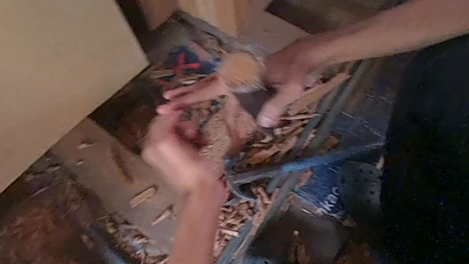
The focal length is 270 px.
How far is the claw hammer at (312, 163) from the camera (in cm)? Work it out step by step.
Edge pixels: (226, 176), (384, 143)
True span across the line of sight ≈ 37.4 cm
Span in pixels = √((384 − 226)² + (176 − 143)²) = 161 px
Depth = focal length × true span / span in pixels = 270 × 37.4 / 161 = 62.7 cm
